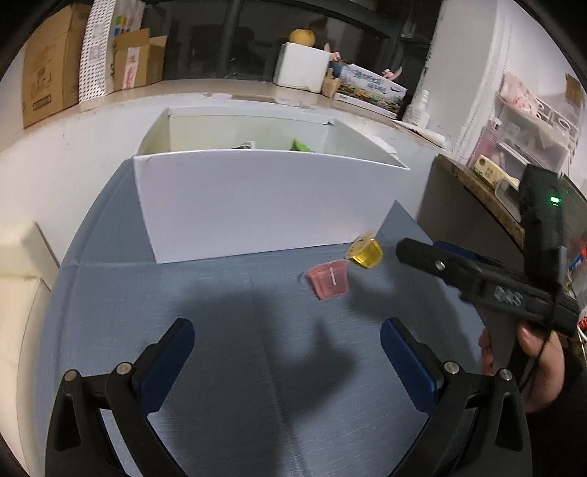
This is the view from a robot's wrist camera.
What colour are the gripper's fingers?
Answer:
The gripper's fingers are black.
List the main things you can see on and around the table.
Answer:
Small cups, large box, table, gripper, hand, cardboard boxes
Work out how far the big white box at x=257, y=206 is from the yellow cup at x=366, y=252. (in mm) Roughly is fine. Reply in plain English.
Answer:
Around 138 mm, point to point.
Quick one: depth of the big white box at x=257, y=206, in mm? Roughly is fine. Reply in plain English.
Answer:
200 mm, roughly.
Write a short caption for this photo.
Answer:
A gripper reaches over a tabletop towards two small cups beside a large open box.
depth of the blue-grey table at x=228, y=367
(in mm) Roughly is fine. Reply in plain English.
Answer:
159 mm, roughly.
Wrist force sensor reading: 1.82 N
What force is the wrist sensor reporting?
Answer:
The wrist sensor is reporting a force of 1.82 N.
